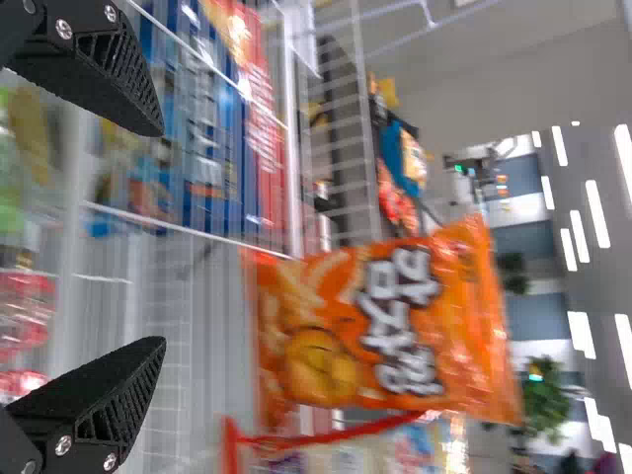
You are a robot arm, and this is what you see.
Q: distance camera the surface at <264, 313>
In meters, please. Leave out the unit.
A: 0.344
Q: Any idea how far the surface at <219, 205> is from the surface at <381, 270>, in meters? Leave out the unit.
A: 0.192
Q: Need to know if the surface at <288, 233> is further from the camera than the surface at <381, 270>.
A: yes
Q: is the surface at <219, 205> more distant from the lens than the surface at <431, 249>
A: yes
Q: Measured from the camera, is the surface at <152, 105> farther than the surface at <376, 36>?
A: no
